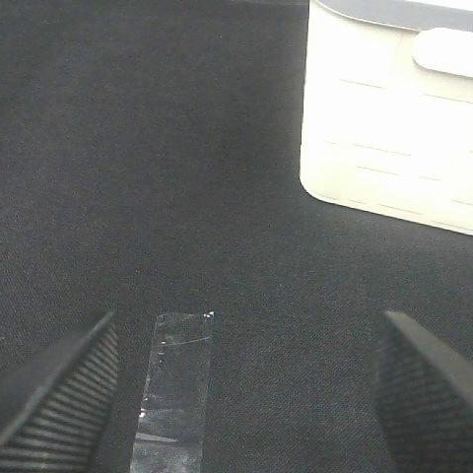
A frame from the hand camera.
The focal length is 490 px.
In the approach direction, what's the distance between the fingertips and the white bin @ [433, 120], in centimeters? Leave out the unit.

24.2

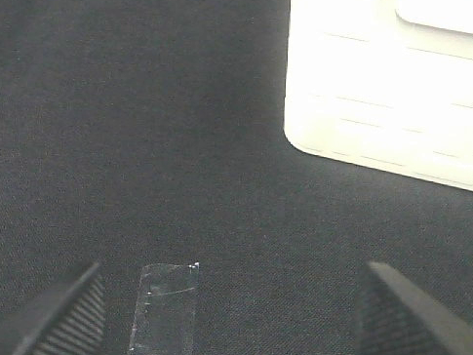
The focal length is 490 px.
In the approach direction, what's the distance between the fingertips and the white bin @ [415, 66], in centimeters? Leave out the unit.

23.9

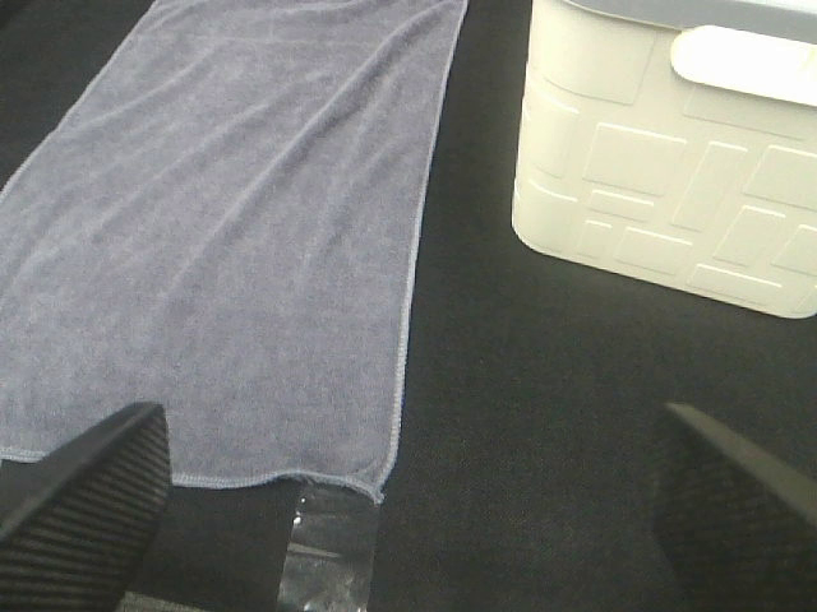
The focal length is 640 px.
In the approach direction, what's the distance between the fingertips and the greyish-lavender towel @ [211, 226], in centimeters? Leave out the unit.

34.4

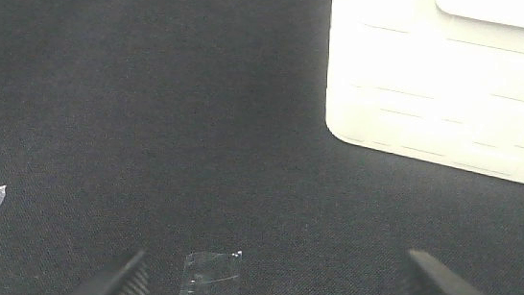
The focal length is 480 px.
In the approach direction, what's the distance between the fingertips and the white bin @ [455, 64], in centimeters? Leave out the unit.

24.2

